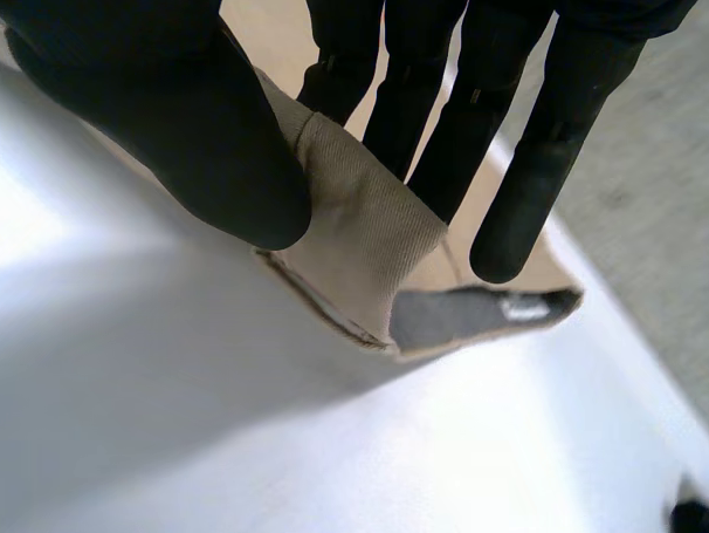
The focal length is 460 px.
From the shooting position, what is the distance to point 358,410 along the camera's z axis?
7.87 inches

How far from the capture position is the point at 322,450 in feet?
0.583

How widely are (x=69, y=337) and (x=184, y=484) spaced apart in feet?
0.193

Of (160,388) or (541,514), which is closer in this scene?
(160,388)

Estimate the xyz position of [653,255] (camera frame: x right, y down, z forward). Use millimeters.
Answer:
(365, -13, 558)

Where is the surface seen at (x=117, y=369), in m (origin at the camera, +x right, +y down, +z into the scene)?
(-0.077, 0.034, 0.149)

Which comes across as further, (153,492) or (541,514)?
(541,514)

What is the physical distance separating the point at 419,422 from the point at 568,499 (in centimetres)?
12.1

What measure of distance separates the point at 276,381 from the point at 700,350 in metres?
0.576

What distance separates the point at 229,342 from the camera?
179 mm

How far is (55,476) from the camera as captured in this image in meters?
0.125

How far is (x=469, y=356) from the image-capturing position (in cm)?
27.8

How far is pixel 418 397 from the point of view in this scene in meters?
0.229

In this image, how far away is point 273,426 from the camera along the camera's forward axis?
6.70 inches

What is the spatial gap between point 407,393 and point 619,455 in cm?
22.2

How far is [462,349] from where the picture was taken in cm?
27.7

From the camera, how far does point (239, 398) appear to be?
168mm

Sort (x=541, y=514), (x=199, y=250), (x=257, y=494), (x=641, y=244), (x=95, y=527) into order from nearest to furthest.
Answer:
(x=95, y=527) → (x=257, y=494) → (x=199, y=250) → (x=541, y=514) → (x=641, y=244)

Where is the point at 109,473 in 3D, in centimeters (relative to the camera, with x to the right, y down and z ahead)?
(-7.1, 6.0, 13.2)

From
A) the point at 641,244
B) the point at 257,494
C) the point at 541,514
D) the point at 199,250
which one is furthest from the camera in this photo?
the point at 641,244

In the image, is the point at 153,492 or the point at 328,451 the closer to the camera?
the point at 153,492

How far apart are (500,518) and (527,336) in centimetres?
15.5

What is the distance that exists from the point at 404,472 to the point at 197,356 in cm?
10.1
